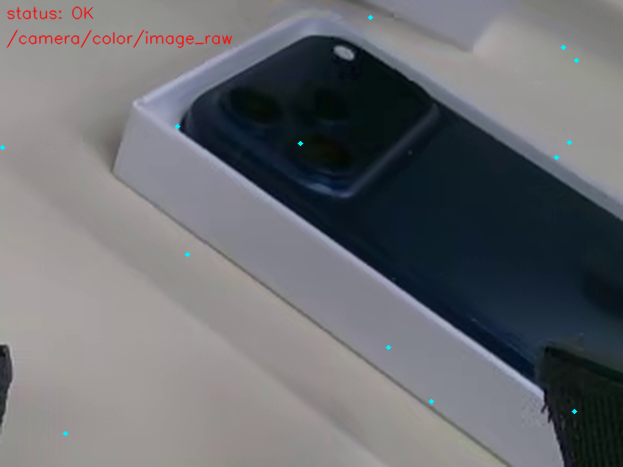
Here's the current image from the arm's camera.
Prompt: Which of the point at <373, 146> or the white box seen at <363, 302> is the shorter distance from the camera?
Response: white box seen at <363, 302>

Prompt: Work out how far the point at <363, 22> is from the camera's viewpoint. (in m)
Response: 0.286

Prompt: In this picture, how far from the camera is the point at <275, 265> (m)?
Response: 0.166

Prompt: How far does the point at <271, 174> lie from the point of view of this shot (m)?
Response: 0.169

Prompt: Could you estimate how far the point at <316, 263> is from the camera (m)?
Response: 0.162

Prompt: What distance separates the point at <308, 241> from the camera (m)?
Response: 0.161

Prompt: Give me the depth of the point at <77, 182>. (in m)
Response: 0.169

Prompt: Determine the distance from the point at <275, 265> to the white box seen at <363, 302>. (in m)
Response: 0.021

